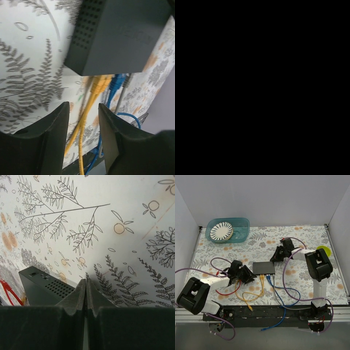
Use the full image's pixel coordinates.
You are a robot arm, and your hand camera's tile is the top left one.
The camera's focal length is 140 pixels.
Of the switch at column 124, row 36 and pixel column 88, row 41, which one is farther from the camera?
The switch at column 124, row 36 is further away.

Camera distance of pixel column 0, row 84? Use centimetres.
Looks like 10.2 centimetres.

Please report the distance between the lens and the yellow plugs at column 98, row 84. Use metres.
Depth: 0.180 metres.

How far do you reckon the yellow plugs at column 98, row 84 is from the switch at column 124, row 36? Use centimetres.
That's roughly 6.4 centimetres.

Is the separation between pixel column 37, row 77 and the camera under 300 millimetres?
yes

